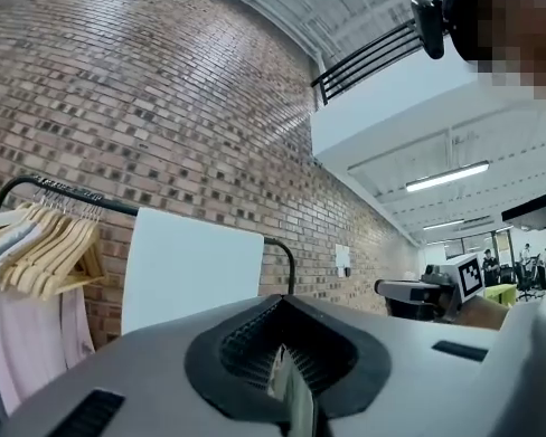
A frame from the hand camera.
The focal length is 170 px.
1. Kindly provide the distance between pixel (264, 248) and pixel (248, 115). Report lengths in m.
about 0.986 m
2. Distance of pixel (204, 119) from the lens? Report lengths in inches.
about 35.7 in
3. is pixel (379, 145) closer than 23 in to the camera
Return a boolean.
false
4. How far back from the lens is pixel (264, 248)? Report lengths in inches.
about 40.2 in
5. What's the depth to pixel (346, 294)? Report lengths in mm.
about 1536 mm
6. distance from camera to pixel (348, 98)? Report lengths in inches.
about 54.5 in
